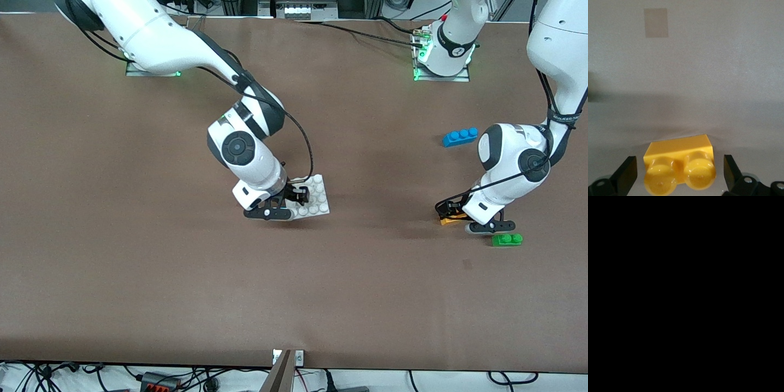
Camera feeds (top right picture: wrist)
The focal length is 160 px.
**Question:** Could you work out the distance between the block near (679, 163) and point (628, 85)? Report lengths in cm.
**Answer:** 9.5

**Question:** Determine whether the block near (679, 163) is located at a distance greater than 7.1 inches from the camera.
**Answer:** No

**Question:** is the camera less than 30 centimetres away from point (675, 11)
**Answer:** Yes

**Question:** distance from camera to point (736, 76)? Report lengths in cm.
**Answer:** 17.3

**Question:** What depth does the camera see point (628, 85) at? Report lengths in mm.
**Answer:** 169

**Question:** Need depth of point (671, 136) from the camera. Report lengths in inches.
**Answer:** 6.9

